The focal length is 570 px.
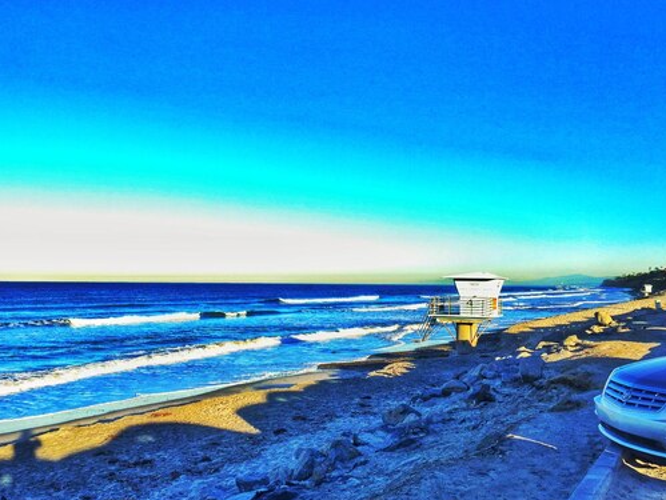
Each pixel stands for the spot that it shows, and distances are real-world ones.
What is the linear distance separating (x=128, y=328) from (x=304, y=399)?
28.3 metres

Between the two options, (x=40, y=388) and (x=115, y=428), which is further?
(x=40, y=388)

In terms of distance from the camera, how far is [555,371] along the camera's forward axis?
13406mm

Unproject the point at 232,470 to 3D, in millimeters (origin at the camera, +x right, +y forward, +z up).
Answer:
(-1585, 8782, -3492)

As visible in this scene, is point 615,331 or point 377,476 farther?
point 615,331

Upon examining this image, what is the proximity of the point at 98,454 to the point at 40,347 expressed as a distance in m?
21.5

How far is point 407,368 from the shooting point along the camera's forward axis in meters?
20.0

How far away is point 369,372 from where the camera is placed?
19.7 m

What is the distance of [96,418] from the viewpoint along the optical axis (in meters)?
13.5

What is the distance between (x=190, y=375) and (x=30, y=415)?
23.5 ft

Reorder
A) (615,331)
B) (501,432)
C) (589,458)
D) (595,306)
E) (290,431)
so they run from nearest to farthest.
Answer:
(589,458), (501,432), (290,431), (615,331), (595,306)

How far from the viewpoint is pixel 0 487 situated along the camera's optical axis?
333 inches

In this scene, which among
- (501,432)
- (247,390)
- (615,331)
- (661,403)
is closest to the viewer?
(661,403)

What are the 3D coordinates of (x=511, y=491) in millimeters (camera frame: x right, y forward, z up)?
(1672, 5349, -2273)

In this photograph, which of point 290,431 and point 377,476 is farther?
point 290,431

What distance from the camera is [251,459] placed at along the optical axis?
941cm

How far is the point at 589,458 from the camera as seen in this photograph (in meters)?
6.38

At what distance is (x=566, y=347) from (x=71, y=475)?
1508 cm

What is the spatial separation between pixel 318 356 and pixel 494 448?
19315 millimetres

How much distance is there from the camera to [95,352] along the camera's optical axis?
86.4ft

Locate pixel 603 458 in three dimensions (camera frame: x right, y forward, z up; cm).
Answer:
(271, 578, -209)

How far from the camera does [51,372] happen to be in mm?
20150

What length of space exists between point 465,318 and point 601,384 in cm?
1695
